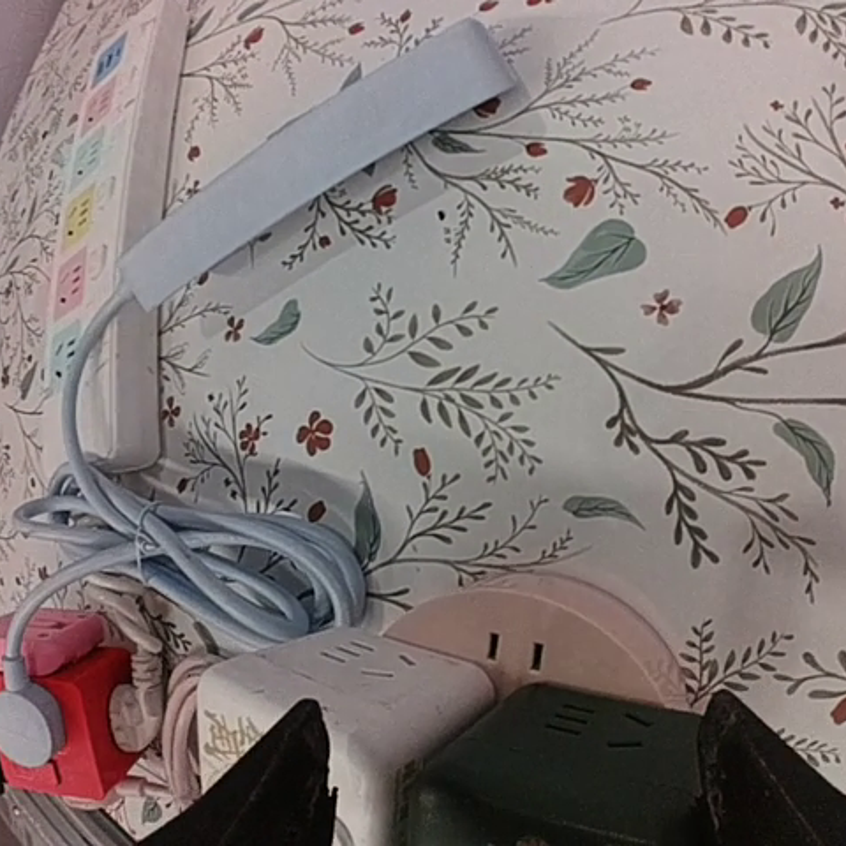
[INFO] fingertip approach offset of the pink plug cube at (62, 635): 9 centimeters
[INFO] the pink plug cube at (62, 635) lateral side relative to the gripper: left
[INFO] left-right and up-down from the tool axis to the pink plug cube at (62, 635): left 20 centimeters, down 9 centimeters
